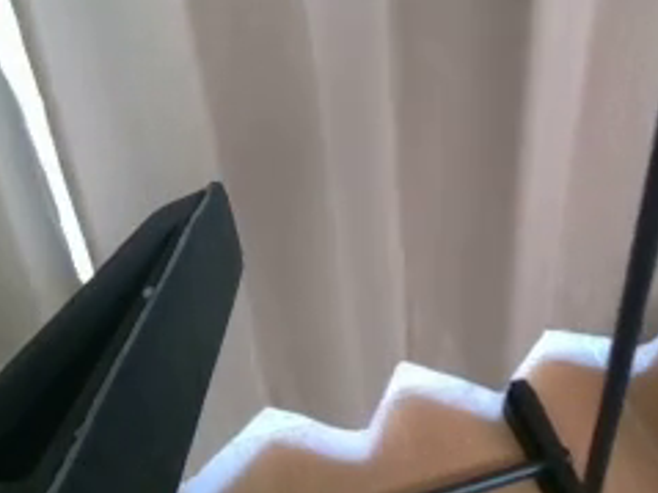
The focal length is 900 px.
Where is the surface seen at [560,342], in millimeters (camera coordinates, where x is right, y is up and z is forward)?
(295, -122, 1126)

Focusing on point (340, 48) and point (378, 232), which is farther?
point (378, 232)

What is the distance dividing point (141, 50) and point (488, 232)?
1.270ft

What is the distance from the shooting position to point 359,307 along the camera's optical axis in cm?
92.0

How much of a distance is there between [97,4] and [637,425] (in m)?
0.754

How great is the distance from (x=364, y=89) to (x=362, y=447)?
458 mm

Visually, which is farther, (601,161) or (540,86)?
(601,161)

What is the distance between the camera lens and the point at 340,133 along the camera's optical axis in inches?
30.73

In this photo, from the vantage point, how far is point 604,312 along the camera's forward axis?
1080 mm

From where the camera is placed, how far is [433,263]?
969 mm

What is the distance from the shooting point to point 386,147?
852 millimetres

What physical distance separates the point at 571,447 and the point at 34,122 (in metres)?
0.671

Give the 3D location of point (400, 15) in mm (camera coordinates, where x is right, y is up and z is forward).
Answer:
(62, 197, 770)

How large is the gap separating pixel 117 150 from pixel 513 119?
34.1 centimetres

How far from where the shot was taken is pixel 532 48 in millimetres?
766

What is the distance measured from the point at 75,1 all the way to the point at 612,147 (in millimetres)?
542

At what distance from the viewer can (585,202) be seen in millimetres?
982

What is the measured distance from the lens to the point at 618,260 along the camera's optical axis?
1.022 meters

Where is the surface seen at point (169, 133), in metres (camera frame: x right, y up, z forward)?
(-0.124, 0.092, 0.767)

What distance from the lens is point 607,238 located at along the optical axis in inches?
39.55

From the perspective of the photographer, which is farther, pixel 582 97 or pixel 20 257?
pixel 582 97
